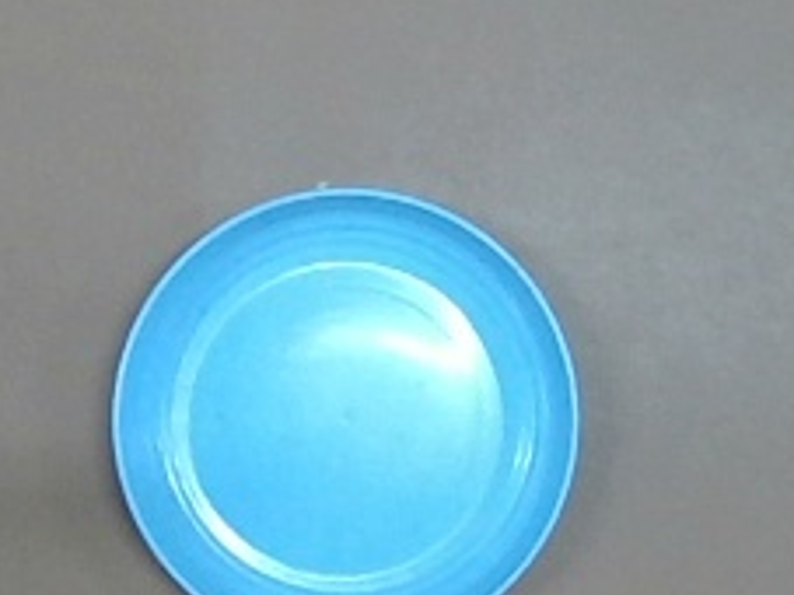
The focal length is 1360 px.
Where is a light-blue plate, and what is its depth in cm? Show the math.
Pixel: (344, 383)
Opposite edges: (113, 421), (578, 421)
Span in the image = 578 - 113 = 465 px
Real span ≈ 19.8 cm
Depth = focal length * real span / span in the image = 1360 * 19.8 / 465 = 57.9 cm
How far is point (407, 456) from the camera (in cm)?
58.7
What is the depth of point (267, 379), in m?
0.58
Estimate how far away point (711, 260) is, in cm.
59.5
